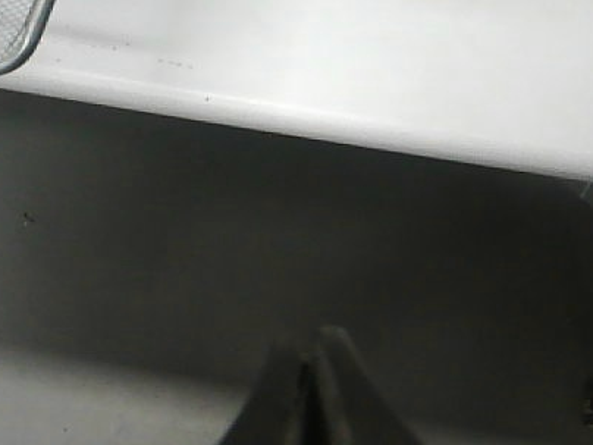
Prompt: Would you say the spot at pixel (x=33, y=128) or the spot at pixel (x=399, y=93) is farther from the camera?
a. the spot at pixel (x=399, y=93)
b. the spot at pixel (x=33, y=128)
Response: b

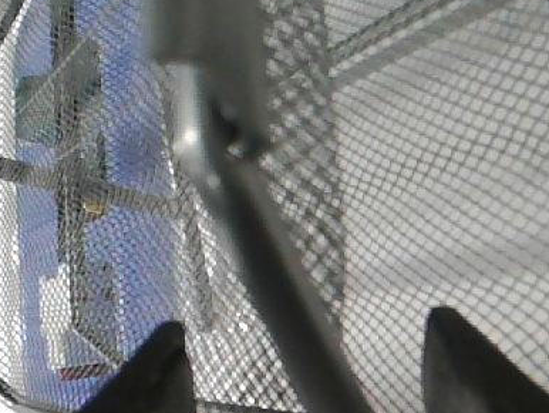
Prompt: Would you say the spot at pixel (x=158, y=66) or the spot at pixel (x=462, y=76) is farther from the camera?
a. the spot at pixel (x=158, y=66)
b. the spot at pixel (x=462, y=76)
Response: b

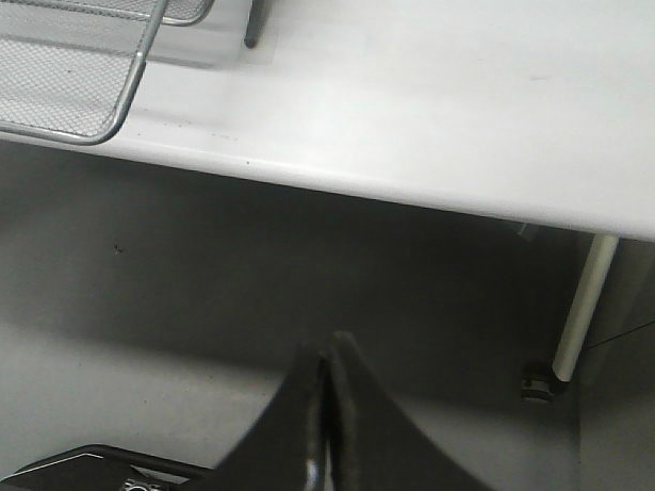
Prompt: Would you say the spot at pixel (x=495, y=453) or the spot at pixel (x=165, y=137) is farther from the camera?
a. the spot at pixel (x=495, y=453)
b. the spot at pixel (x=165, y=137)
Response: a

